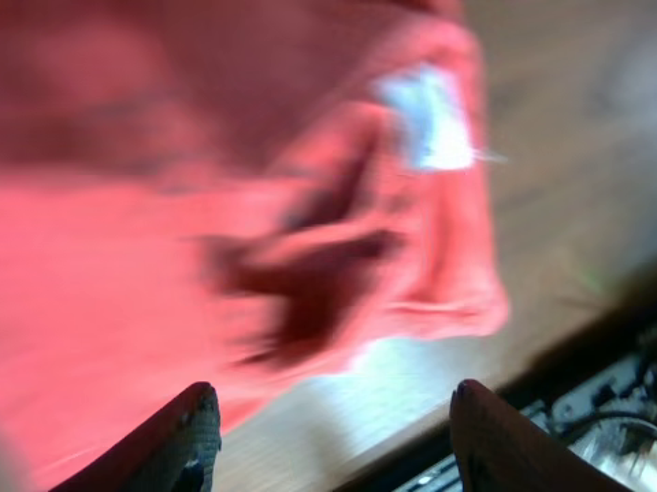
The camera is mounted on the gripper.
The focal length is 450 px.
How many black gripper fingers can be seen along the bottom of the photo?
There are two black gripper fingers.
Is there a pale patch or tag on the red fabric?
Yes, there is.
How far apart, point to point, are the shirt at (143, 220) and pixel (368, 390) in centimeters? Leave out the unit.
16.4
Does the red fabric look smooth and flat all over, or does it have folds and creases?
It has folds and creases.
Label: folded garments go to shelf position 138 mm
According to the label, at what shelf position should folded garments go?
138 mm
